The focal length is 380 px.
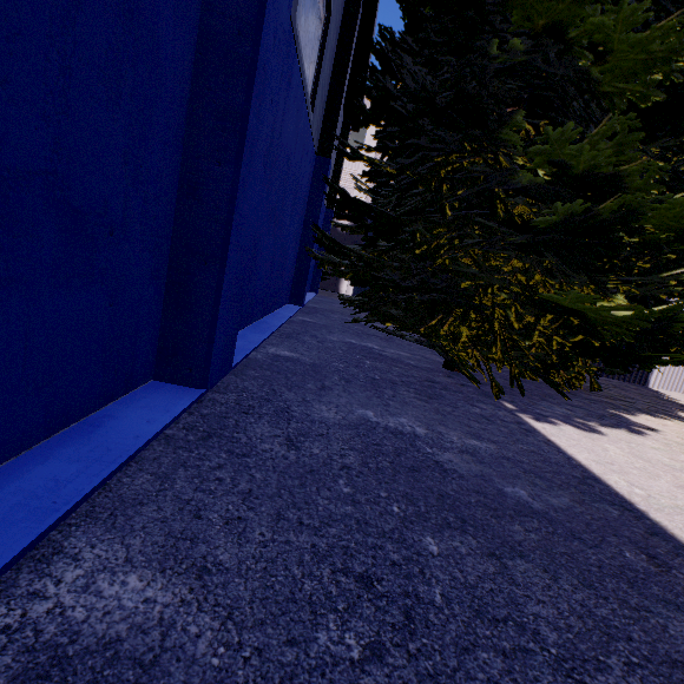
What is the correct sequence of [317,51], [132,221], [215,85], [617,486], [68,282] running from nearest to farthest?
1. [68,282]
2. [132,221]
3. [215,85]
4. [617,486]
5. [317,51]

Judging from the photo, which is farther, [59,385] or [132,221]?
[132,221]

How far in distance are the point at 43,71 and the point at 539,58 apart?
5843mm

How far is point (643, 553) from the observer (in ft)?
8.33

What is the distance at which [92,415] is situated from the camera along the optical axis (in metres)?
2.72

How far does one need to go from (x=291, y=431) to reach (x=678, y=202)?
5732mm

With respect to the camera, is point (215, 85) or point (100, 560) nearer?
point (100, 560)

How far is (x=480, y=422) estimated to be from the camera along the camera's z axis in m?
4.66

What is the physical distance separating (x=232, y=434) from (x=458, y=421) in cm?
274

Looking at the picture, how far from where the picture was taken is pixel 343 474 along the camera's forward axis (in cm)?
274

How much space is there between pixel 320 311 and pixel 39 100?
38.6 ft

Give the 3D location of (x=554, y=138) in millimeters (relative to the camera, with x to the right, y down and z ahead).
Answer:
(2449, -2336, 4348)

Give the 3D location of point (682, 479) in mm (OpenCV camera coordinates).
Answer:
(3825, 1547, 4186)

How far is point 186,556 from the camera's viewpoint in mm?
1728

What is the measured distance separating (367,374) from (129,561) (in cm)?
447

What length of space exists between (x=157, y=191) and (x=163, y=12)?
116 cm

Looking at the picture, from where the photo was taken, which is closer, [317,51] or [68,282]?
[68,282]

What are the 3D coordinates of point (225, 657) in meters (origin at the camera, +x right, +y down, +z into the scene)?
(-0.41, 1.12, 1.33)

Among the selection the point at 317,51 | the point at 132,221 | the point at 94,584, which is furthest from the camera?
the point at 317,51

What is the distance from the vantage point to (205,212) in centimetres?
337

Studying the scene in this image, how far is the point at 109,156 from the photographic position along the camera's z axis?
2.35 metres

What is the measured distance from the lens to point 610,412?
7018 mm

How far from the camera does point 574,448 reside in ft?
14.6
